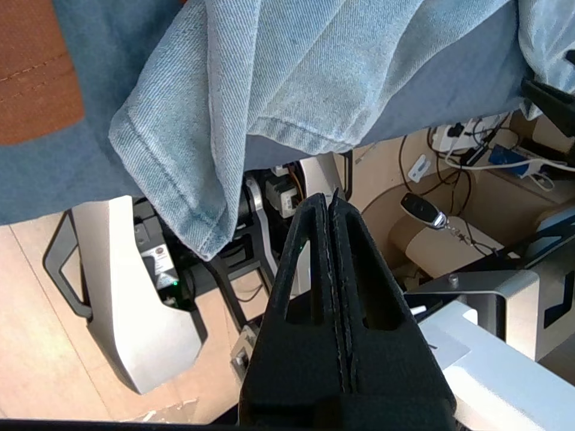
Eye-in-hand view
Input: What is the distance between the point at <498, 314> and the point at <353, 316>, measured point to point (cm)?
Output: 36.7 centimeters
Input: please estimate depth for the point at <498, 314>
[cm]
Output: 38.3 centimeters
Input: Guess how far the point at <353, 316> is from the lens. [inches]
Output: 3.3 inches
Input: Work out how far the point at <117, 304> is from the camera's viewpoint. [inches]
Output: 27.9 inches
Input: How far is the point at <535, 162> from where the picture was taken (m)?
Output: 1.368 meters
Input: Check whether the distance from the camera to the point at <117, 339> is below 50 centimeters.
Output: no
